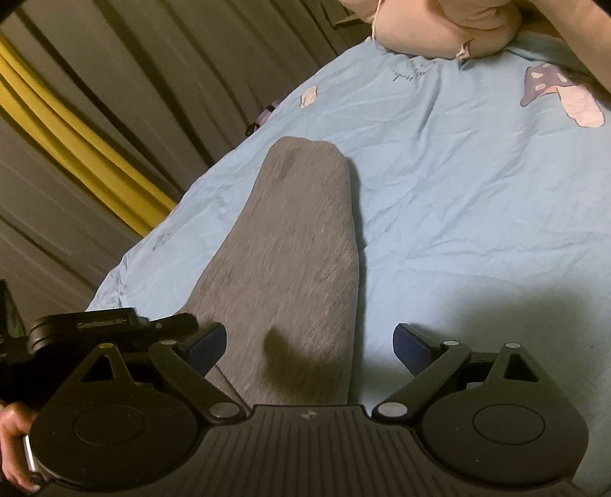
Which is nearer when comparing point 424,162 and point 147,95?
point 424,162

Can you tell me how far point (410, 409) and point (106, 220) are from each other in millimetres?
1252

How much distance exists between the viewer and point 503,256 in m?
0.138

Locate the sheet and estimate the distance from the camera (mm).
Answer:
[477, 229], 156 mm

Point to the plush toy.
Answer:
(438, 27)

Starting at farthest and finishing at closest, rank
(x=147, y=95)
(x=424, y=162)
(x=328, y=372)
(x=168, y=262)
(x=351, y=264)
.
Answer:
(x=147, y=95) > (x=168, y=262) > (x=424, y=162) > (x=351, y=264) > (x=328, y=372)

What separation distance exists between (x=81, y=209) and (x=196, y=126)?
0.590 metres

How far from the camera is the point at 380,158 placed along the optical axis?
0.235 m

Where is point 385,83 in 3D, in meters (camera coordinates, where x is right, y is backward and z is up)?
(0.096, -0.303, 0.225)

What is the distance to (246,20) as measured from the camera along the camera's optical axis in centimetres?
78.6

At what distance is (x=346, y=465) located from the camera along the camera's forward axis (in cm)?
4.1

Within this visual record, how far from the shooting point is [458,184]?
179 millimetres

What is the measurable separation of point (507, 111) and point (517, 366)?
0.766ft

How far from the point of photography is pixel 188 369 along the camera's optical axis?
0.236 ft

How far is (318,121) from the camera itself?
0.334 m

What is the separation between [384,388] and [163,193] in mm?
1100

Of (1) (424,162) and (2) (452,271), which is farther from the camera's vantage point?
(1) (424,162)

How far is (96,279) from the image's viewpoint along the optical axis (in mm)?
1054

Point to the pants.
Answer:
(290,249)

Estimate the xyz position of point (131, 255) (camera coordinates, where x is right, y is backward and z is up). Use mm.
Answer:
(-356, -490, 10)
